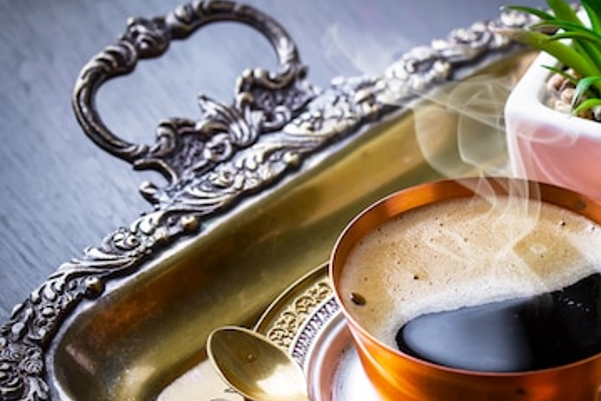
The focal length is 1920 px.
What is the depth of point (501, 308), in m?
0.53
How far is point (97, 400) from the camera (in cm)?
53.7
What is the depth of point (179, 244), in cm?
57.7
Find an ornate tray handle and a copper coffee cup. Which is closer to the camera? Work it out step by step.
Ornate tray handle: at (219, 119), depth ≈ 62.2 cm
Copper coffee cup: at (536, 395), depth ≈ 49.1 cm
Compare the depths: 49.1 < 62.2
Closer to the camera: copper coffee cup
